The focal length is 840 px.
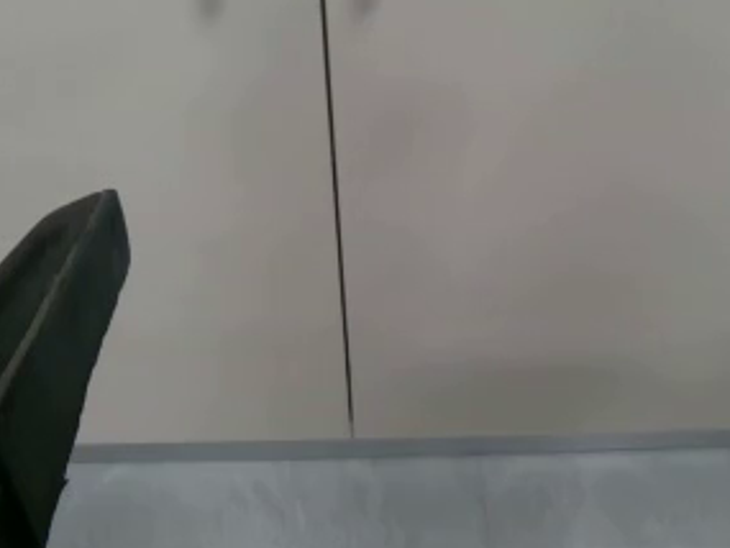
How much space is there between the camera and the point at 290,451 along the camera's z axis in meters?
0.789

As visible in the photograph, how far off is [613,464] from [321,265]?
408 mm

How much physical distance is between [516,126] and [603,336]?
198 mm

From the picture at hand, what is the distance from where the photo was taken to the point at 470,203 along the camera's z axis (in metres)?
0.497

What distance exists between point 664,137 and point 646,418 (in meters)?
0.277

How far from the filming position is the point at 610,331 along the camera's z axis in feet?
1.910

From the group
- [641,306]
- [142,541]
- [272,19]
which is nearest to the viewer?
[272,19]

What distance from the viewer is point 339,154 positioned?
1.542 feet

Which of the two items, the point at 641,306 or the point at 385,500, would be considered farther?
the point at 385,500

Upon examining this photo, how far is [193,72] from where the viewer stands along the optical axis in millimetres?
432

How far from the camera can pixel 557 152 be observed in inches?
18.56

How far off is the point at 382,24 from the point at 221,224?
163mm

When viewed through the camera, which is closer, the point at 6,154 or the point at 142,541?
the point at 6,154

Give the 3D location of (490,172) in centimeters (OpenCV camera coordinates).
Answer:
(7.3, -5.9, 48.1)

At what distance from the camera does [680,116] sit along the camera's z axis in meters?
0.456

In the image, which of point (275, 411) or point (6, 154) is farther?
point (275, 411)

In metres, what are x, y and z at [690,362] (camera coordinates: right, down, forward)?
(0.239, 0.064, 0.611)

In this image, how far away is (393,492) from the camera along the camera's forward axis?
30.35 inches

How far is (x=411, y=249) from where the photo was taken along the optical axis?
0.523 meters

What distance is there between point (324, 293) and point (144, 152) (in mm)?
149

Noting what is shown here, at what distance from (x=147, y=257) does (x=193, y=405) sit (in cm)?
15.6

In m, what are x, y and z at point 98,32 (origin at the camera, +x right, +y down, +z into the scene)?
(-0.133, -0.121, 0.415)

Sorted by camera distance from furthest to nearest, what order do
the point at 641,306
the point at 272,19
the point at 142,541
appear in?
the point at 142,541, the point at 641,306, the point at 272,19
